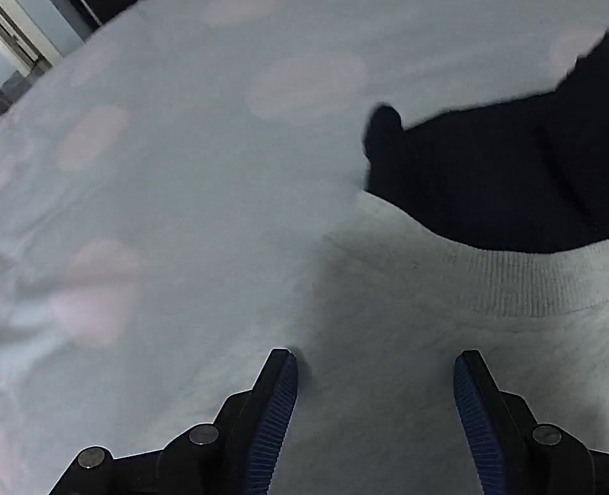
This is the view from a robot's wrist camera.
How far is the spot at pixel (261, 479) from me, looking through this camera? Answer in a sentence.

From where the picture was taken, the spot at pixel (261, 479) is about 8.2 centimetres away.

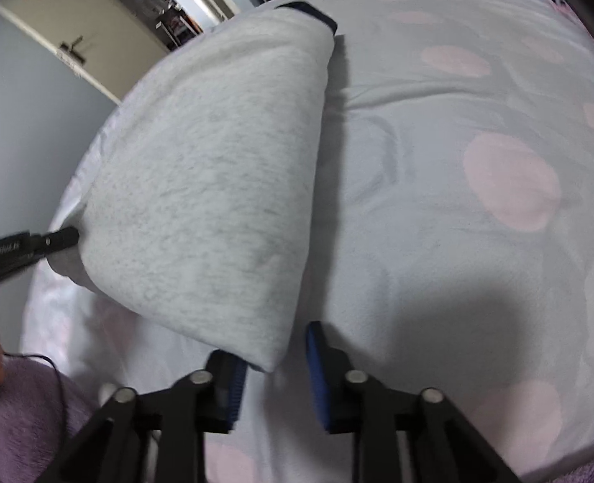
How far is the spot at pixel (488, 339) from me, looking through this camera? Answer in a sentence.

From where the picture was taken, the spot at pixel (488, 339) is about 9.6 centimetres away.

